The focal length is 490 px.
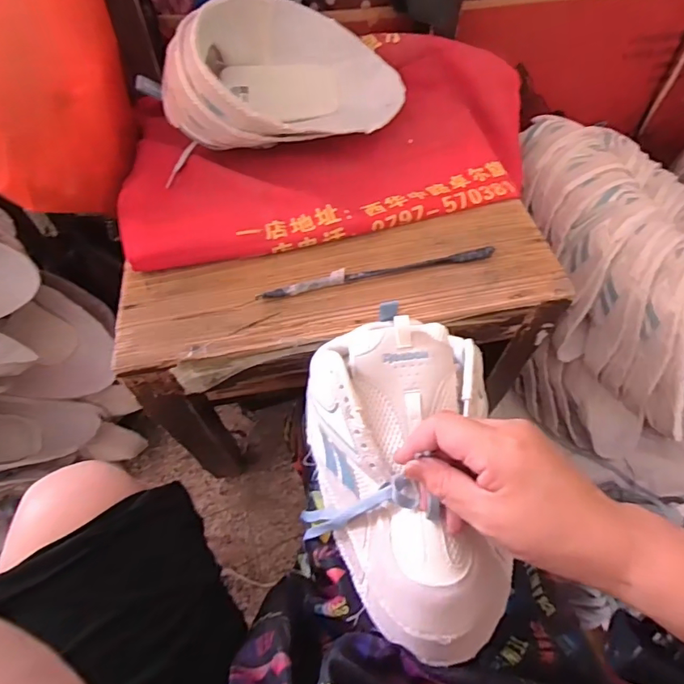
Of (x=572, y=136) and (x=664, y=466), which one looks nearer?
(x=572, y=136)

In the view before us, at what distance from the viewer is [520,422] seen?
307 millimetres

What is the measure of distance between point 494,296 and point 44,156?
467 millimetres

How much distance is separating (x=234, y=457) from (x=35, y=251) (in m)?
0.49

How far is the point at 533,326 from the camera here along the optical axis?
1.660ft

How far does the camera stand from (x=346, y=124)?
501mm

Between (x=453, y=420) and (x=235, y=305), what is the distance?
0.24 metres

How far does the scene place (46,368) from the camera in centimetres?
66.2

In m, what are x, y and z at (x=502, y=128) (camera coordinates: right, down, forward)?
(0.206, -0.277, 0.606)

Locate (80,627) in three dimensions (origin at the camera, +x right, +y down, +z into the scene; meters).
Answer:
(-0.166, 0.178, 0.335)

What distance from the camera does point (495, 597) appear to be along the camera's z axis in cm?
36.6

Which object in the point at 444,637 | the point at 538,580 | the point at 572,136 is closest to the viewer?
the point at 444,637

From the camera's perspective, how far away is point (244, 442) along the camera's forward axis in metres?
0.85

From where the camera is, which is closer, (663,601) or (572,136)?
(663,601)

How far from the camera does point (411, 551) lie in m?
0.35

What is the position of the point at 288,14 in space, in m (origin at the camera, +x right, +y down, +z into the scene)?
(-0.057, -0.351, 0.493)

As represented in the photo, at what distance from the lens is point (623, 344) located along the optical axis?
0.64 meters

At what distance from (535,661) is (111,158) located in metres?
0.61

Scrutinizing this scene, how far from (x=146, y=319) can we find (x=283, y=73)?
333 mm

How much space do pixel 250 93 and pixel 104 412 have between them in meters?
0.52

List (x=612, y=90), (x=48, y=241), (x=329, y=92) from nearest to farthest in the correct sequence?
(x=329, y=92) < (x=612, y=90) < (x=48, y=241)

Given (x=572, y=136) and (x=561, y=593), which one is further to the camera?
(x=572, y=136)

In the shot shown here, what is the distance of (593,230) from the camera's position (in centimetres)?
63.5
